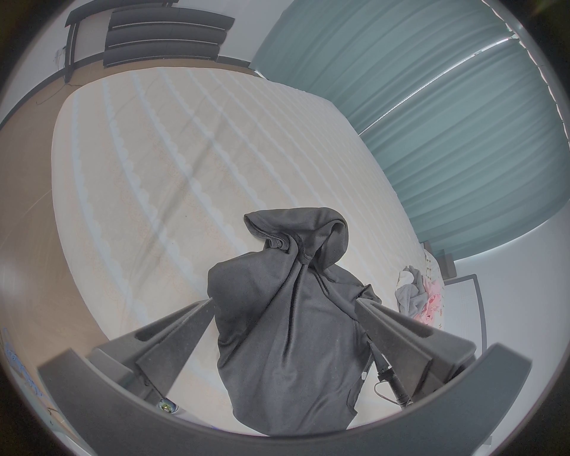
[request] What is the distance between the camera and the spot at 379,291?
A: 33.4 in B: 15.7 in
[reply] B
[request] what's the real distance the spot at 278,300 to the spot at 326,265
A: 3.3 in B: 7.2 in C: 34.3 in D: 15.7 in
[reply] A
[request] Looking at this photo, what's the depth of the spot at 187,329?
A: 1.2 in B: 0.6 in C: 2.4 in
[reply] C
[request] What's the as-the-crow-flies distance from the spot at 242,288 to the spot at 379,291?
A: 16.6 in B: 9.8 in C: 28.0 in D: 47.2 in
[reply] A
